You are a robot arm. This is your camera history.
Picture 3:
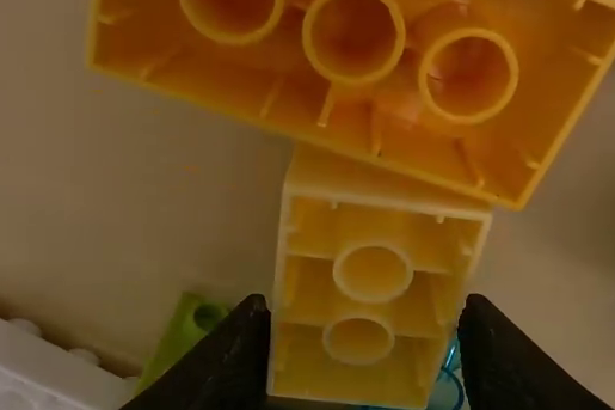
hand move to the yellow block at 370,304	1mm right; 12mm up; 8mm back
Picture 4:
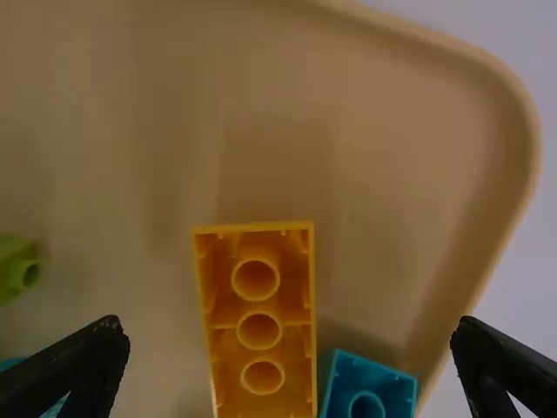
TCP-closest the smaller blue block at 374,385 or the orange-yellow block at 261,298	the orange-yellow block
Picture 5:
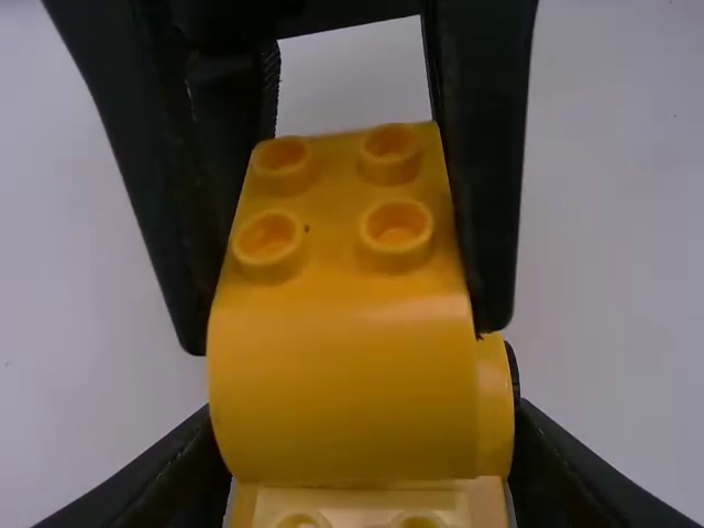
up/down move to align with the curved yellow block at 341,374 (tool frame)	37mm up
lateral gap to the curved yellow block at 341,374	3mm left
